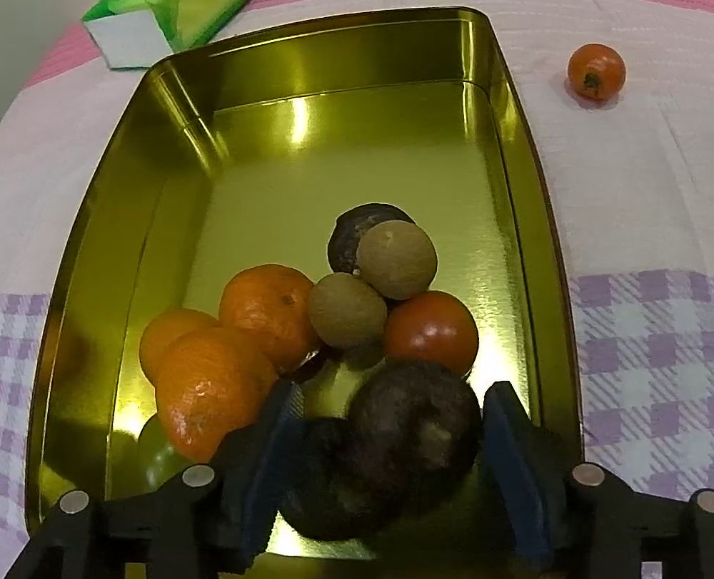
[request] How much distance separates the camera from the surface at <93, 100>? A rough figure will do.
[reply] Looks like 285 mm.
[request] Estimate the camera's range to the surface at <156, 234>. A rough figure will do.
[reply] 203 mm or so.
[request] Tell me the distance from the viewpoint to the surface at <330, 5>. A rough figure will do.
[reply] About 275 mm.
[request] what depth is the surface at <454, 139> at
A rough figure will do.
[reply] Approximately 194 mm.
